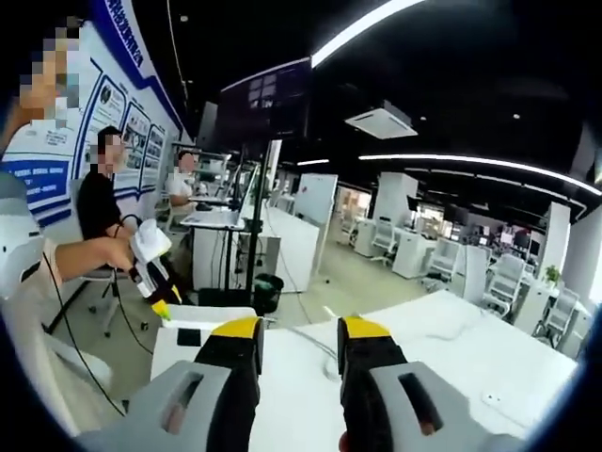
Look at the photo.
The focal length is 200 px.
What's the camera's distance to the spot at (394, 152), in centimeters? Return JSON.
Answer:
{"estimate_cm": 384.3}
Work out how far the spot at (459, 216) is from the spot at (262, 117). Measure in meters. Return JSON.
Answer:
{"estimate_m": 3.997}
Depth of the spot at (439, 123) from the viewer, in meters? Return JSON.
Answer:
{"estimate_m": 2.249}
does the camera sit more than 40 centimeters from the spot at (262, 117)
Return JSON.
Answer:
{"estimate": true}
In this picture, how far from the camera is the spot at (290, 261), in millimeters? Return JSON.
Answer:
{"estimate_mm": 2006}
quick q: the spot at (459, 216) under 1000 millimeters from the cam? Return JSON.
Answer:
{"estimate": false}
